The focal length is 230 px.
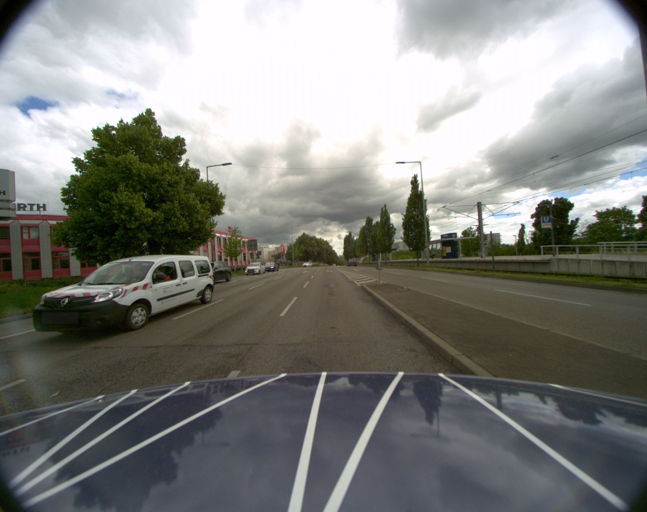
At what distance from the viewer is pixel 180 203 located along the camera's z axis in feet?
47.7

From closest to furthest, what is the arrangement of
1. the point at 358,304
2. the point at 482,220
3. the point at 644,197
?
the point at 358,304, the point at 482,220, the point at 644,197

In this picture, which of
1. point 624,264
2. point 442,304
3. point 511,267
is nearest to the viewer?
point 442,304

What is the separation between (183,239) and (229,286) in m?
6.61

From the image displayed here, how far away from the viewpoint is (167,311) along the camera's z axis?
251 inches

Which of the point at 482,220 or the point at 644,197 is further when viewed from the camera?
the point at 644,197

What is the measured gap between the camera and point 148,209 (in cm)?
1484

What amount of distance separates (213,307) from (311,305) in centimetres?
365

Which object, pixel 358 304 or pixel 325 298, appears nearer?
pixel 358 304

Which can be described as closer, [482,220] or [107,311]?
[107,311]

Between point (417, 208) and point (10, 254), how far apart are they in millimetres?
44073

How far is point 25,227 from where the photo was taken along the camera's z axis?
24.6 m

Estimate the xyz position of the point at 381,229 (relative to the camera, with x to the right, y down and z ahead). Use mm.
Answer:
(9241, -4684, 37301)

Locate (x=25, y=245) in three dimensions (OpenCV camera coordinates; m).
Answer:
(-32.28, -1.45, 24.51)

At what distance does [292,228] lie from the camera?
62.7 metres

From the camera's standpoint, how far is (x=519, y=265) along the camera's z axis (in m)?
19.4

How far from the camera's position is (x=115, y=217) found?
41.8ft

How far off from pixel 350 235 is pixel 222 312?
69852mm

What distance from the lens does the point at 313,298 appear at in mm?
9482

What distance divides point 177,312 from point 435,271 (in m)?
18.9

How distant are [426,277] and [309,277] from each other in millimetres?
9165

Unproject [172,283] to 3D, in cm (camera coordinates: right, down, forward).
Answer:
(-450, 75, 672)

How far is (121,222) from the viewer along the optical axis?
12087 mm
